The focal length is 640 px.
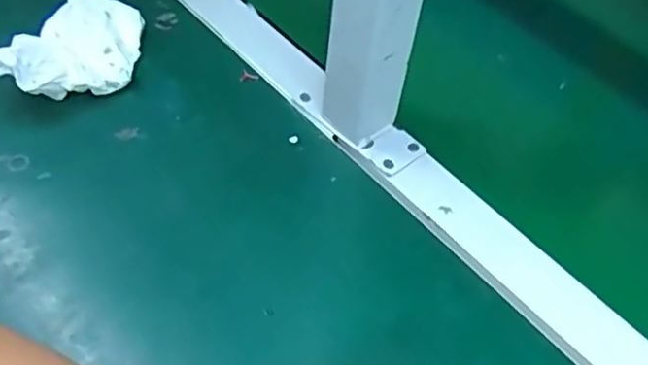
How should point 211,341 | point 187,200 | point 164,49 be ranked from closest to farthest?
point 211,341, point 187,200, point 164,49

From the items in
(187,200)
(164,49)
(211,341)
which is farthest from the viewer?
(164,49)

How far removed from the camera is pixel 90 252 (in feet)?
1.25

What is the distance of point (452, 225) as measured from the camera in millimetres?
420

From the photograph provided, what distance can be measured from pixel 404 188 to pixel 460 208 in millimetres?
39

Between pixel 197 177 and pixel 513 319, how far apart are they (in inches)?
8.65

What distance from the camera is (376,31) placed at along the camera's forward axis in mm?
384

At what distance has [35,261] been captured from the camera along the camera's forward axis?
0.38 meters

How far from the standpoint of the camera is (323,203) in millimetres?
423

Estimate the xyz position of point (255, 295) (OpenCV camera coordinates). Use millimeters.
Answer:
(-42, 68, 377)

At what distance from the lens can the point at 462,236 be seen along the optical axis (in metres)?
0.41

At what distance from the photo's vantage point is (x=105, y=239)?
38.8cm

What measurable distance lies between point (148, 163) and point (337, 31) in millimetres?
153

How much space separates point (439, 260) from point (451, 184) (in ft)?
0.19

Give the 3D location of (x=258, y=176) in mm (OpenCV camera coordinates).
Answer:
(-45, -4, 434)

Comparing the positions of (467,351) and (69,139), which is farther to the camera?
(69,139)

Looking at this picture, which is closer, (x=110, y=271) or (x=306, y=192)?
(x=110, y=271)

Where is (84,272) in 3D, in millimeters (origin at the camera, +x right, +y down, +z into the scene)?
(-144, 54, 373)

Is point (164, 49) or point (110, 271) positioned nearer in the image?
point (110, 271)

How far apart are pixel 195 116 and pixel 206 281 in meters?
0.14

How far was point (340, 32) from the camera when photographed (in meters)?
0.40

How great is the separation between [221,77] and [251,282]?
17.7 cm

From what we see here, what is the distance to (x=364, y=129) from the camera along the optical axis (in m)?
0.45
